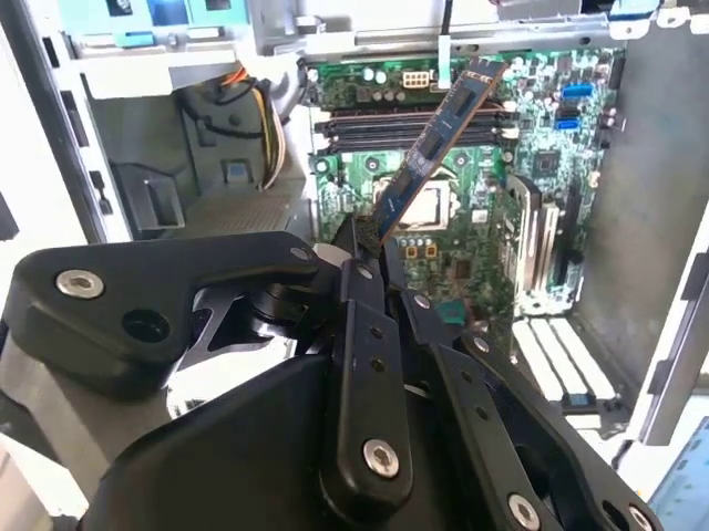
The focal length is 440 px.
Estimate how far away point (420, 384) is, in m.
0.10
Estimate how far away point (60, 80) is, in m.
0.20
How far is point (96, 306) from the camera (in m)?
0.07
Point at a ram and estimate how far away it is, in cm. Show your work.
Position in the image: (443, 133)
Edge pixels: (375, 222), (490, 62)
Size in the image = sqrt((490 - 375)^2 + (222 - 62)^2) = 197 px
Actual size: about 6.4 cm
Distance from the camera = focal length * actual size / size in the image = 440 * 6.4 / 197 = 14.3 cm
